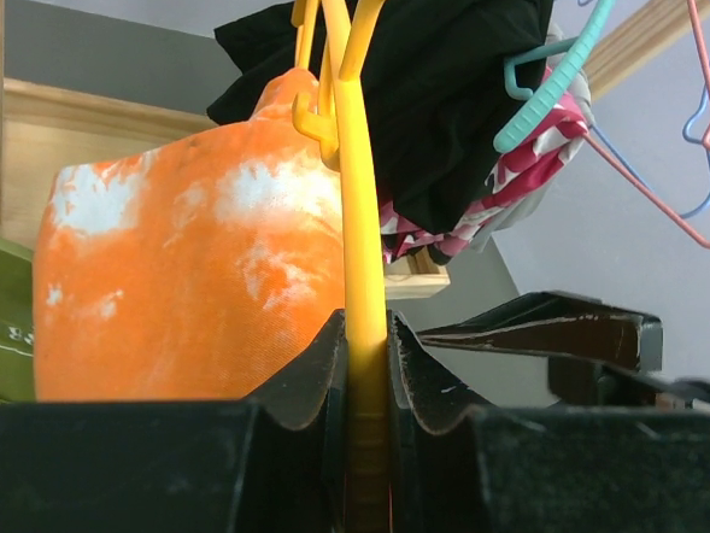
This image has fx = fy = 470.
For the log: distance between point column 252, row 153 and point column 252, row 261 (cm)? Around 4.9 centimetres.
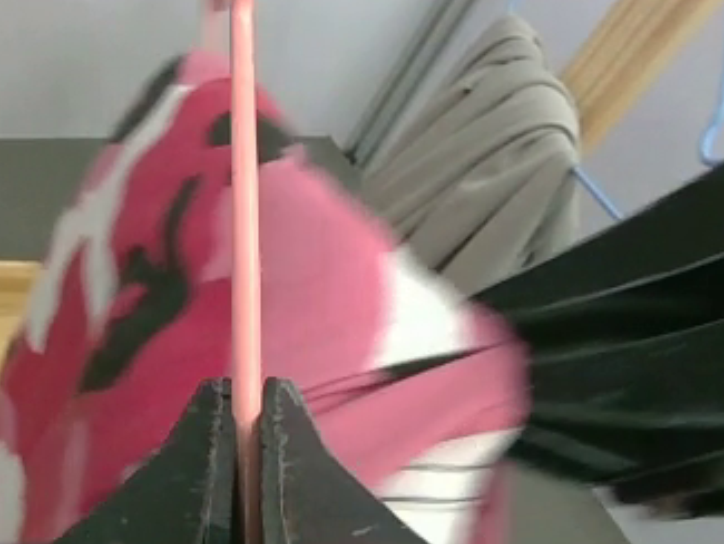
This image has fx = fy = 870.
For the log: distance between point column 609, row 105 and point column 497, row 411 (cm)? Around 39.3 centimetres.
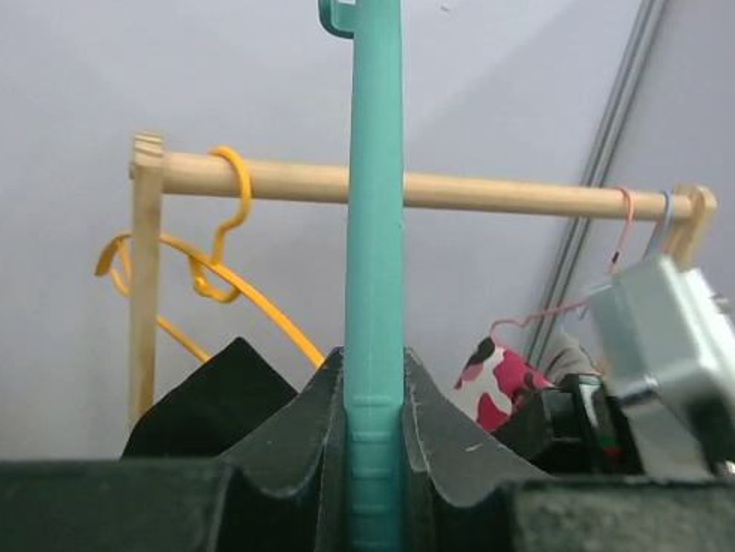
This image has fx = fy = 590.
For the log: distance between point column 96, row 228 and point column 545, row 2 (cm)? Around 68.0 centimetres.
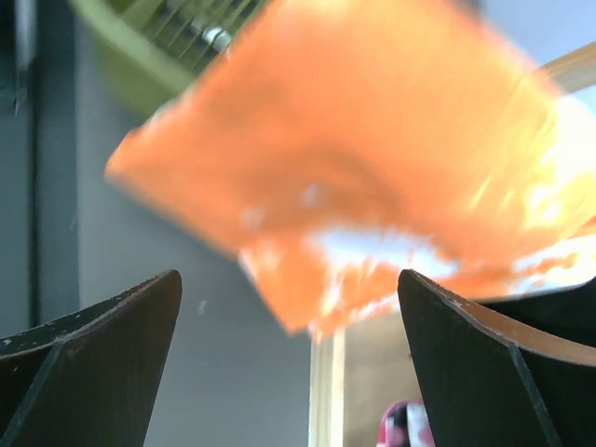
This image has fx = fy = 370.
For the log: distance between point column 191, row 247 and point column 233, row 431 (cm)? Around 21.4 centimetres.
